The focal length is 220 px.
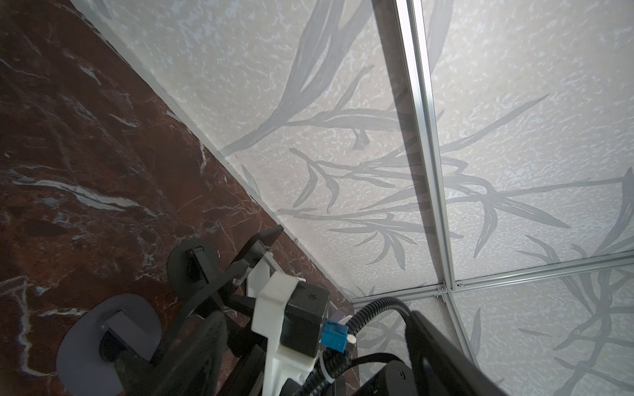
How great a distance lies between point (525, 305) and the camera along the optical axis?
0.735 m

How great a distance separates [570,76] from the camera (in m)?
0.370

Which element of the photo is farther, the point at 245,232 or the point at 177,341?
the point at 245,232

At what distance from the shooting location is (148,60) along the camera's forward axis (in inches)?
14.39

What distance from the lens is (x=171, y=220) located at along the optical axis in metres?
0.321

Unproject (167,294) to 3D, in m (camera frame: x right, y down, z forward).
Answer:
(-0.192, 0.117, 0.287)

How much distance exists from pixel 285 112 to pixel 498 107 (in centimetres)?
39.6

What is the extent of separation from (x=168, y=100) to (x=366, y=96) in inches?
13.62

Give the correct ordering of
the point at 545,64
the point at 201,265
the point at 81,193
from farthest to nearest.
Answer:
the point at 545,64, the point at 201,265, the point at 81,193

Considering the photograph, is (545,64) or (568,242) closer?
(545,64)

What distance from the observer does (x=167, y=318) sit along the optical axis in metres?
0.279

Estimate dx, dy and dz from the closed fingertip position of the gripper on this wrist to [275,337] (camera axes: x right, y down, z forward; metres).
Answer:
(-0.024, 0.029, 0.041)

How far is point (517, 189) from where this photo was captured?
1.775ft

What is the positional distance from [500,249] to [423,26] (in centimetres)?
71.3

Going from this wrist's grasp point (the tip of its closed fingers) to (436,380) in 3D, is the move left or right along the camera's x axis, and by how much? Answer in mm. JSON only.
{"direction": "right", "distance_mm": 42}

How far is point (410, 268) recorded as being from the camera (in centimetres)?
80.7

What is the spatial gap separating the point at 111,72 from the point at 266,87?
0.214m

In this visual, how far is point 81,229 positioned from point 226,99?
279 mm

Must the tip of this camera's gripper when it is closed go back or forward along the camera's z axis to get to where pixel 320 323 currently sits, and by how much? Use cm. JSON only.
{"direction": "forward", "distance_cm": 3.3}

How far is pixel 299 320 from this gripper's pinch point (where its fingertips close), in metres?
0.040

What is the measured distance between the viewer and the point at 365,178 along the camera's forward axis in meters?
0.531

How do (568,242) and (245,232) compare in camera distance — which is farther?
(568,242)

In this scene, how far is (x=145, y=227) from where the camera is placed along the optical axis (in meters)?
0.286

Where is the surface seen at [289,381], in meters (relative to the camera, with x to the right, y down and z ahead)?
(-0.022, 0.142, 0.182)

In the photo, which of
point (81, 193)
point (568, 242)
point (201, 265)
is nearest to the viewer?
point (81, 193)

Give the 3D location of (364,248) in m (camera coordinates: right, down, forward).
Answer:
(0.158, 0.159, 0.732)

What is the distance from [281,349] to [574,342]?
38.25 inches
